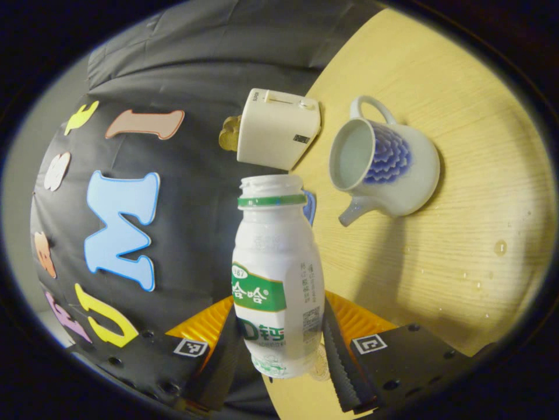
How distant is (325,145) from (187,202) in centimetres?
40.9

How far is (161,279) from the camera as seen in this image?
1.389 feet

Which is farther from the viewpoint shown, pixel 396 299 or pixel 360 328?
pixel 396 299

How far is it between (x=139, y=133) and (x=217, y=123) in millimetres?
310

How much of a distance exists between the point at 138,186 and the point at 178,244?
251 mm

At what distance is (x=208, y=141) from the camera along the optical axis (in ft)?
1.741

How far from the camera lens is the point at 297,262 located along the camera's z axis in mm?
87

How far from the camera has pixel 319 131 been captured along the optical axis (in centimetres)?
42.4

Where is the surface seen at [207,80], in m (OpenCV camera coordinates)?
(-0.295, -0.622, 0.543)

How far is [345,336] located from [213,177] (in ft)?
1.748

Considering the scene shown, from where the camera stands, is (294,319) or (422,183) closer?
(294,319)

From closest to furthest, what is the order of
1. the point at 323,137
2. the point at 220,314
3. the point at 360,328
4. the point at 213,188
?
1. the point at 360,328
2. the point at 220,314
3. the point at 323,137
4. the point at 213,188

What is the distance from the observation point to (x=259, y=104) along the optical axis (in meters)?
0.338

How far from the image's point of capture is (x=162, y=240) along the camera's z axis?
0.448 m

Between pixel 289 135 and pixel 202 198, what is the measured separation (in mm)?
308

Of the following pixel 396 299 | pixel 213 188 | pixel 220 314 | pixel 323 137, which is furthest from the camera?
pixel 213 188

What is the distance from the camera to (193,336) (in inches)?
2.66

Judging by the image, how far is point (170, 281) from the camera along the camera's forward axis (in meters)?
0.431

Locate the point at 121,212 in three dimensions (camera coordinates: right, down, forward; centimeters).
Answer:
(-49.8, 0.5, 42.2)

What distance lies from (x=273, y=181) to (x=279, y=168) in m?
0.482

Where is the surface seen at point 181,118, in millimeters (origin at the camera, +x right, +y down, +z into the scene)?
(-350, -378, 522)

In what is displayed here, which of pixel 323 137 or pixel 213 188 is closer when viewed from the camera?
pixel 323 137

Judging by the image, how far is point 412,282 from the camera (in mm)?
138
